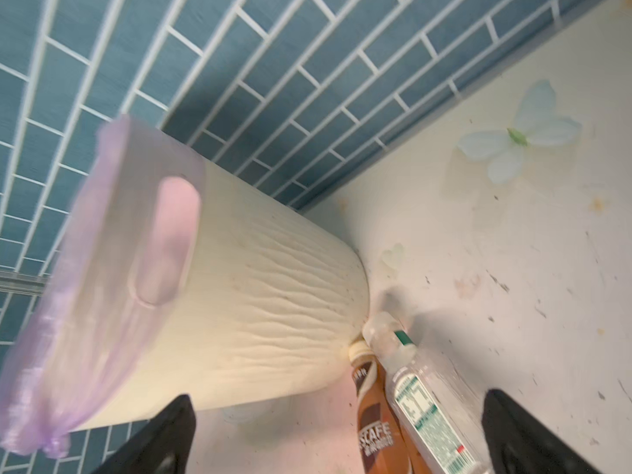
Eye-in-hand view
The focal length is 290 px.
**If the frosted white-capped bottle at (x=441, y=427) had to be moved to sit on the centre marker, should it go right or left?**
left

**If the gripper slid straight sideways into the brown NESCAFE bottle at (x=392, y=462), which side of the brown NESCAFE bottle at (x=392, y=462), as the camera sees it, would take the hit, right or left?**
left

